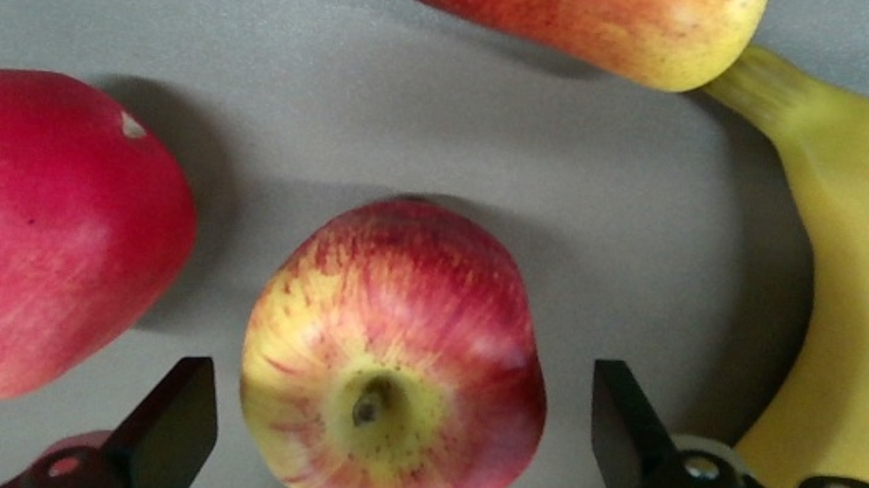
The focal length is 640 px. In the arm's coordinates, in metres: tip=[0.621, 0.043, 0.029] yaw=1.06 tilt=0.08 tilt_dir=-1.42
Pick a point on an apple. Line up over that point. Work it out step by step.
Apple: pixel (393, 386)
Going straight down, the gripper lands at: (403, 395)
Gap right in the image: about 0.001 m
Gap up in the image: about 0.016 m
Image right, in the arm's axes = (cos(yaw), sin(yaw)) = (cos(1.06), sin(1.06)) = (0.489, 0.872)
Image up, in the arm's axes = (-sin(yaw), cos(yaw)) = (-0.872, 0.489)
Move = gap right * image right + gap up * image up = 0.001 * (0.489, 0.872) + 0.016 * (-0.872, 0.489) = (-0.013, 0.009) m
New position = tip + move = (0.621, 0.043) + (-0.013, 0.009) = (0.608, 0.052) m
Length of the move = sqrt((-0.013)^2 + 0.009^2) = 0.016 m
Lined up already (within 0.02 m)? 0.016 < 0.02, so yes
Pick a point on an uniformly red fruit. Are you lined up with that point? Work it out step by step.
Uniformly red fruit: pixel (33, 229)
Going straight down, the gripper lands at: (403, 395)
Gap right in the image: about -0.073 m
Gap up in the image: about 0.052 m
Image right, in the arm's axes = (cos(yaw), sin(yaw)) = (cos(1.06), sin(1.06)) = (0.489, 0.872)
Image up, in the arm's axes = (-sin(yaw), cos(yaw)) = (-0.872, 0.489)
Move = gap right * image right + gap up * image up = -0.073 * (0.489, 0.872) + 0.052 * (-0.872, 0.489) = (-0.081, -0.038) m
New position = tip + move = (0.621, 0.043) + (-0.081, -0.038) = (0.540, 0.005) m
Length of the move = sqrt((-0.081)^2 + (-0.038)^2) = 0.089 m
Lined up (within 0.02 m)? 0.089 >= 0.02, so no
